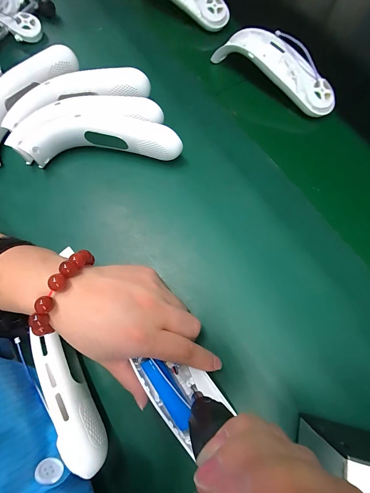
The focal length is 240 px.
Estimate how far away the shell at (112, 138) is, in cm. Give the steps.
Endpoints: (20, 145), (178, 136)
Real size ≈ 20.8 cm
Size in the image = √((178 − 20)² + (145 − 136)²) = 158 px
Distance from the camera = focal length × real size / size in the image = 240 × 20.8 / 158 = 31.6 cm
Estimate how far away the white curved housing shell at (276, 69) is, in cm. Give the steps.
Endpoints: (220, 47), (333, 110)
Real size ≈ 19.0 cm
Size in the image = √((333 − 220)² + (110 − 47)²) = 129 px
Distance from the camera = focal length × real size / size in the image = 240 × 19.0 / 129 = 35.3 cm
